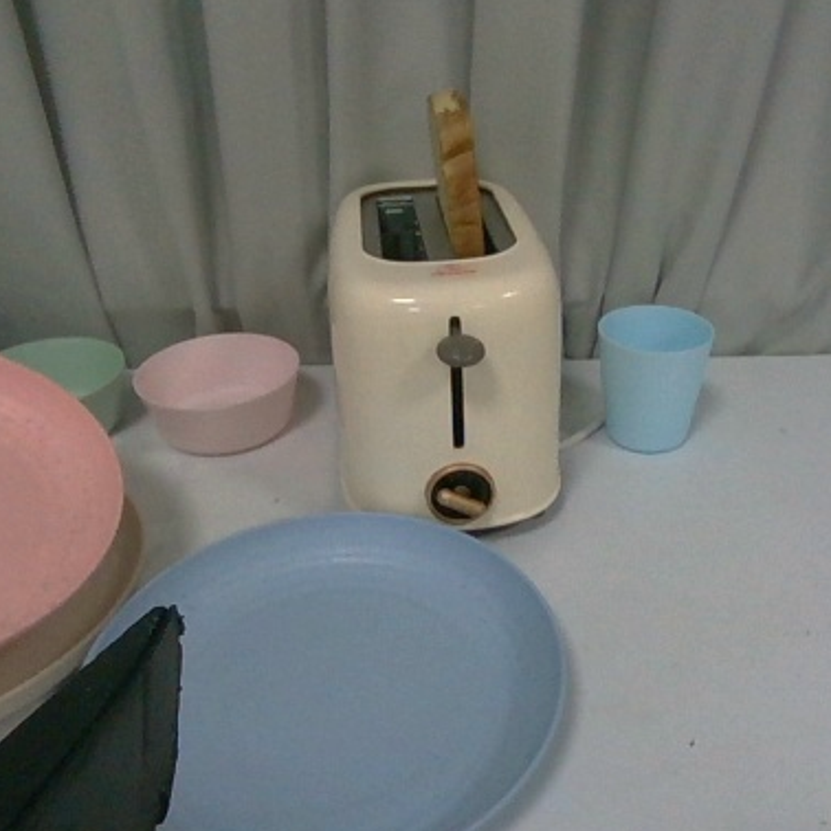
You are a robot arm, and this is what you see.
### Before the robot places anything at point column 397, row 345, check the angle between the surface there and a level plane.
approx. 83°

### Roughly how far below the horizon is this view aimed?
approx. 31°

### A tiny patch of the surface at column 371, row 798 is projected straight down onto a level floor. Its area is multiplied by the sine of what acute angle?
approx. 88°

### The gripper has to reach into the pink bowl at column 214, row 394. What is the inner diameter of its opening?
approx. 10.8 cm

